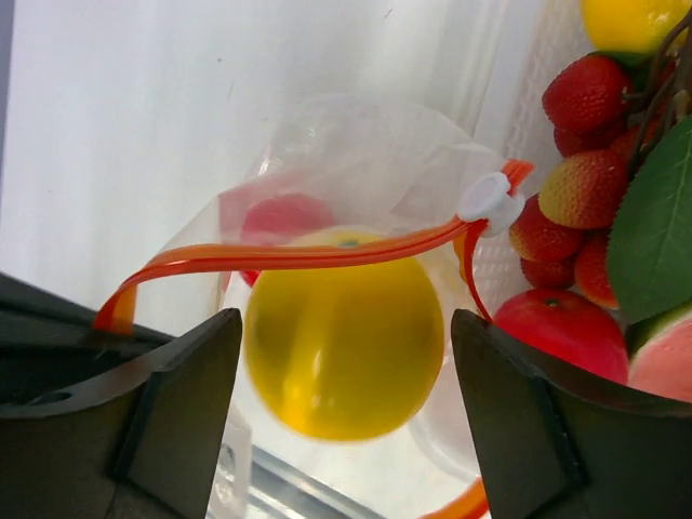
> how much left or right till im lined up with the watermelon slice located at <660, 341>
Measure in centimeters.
Maybe 16.2 cm to the right.
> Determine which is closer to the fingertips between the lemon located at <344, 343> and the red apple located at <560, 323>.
Looks like the lemon.
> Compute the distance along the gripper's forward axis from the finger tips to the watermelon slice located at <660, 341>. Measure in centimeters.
The watermelon slice located at <660, 341>: 2.7 cm.
